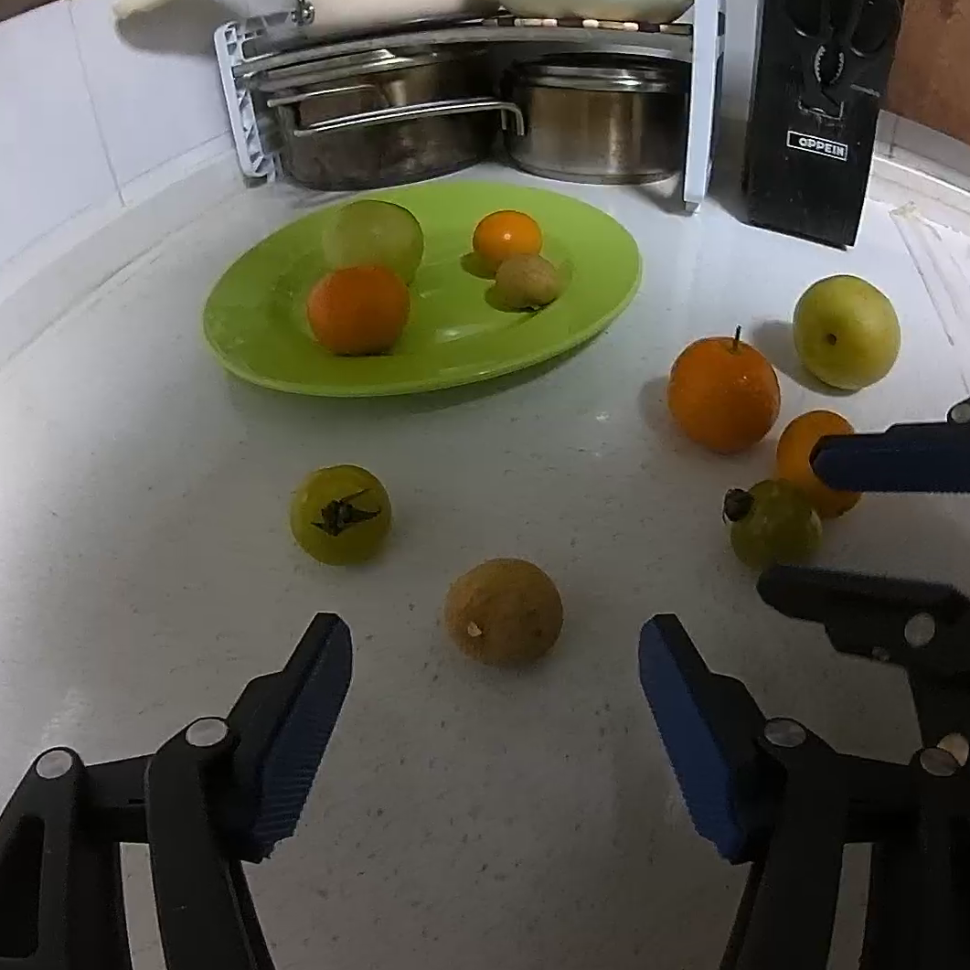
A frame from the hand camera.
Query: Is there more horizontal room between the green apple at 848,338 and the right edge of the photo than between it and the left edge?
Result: no
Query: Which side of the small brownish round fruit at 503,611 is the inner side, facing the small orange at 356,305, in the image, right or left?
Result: left
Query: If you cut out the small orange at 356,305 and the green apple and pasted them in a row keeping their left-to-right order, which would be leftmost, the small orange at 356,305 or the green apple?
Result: the small orange
